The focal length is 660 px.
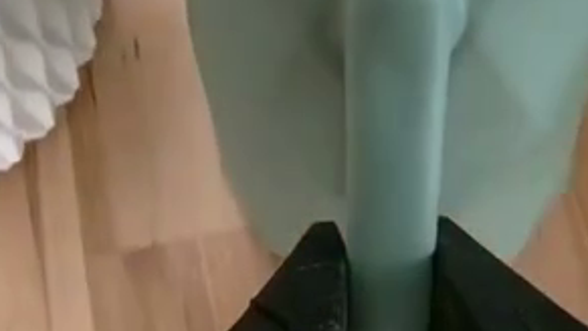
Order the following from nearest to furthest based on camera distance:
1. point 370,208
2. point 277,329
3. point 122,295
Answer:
point 277,329 → point 370,208 → point 122,295

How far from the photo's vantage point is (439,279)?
86 mm

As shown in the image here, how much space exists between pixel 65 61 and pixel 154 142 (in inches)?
1.30

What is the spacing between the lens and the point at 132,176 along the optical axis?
181 millimetres

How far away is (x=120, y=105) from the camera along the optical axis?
186mm

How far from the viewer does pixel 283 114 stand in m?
0.105

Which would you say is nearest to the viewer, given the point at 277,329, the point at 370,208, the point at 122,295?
the point at 277,329

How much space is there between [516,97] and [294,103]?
0.035 meters

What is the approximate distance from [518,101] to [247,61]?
0.143 ft

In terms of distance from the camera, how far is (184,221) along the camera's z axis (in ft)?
0.589

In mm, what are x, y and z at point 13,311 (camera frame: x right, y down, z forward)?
(-72, 38, 172)

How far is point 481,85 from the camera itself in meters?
0.097

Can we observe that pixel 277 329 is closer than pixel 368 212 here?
Yes

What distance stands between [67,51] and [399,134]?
4.29 inches

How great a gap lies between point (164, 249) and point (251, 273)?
0.079 feet

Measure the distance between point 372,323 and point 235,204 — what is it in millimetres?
92

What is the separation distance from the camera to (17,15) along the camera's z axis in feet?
0.438

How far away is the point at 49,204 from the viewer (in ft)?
0.586

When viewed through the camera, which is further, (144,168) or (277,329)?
(144,168)

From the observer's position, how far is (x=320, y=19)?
87mm

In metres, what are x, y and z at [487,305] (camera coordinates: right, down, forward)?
(0.022, 0.016, 0.074)

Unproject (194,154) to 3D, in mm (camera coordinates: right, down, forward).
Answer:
(-27, -3, 184)
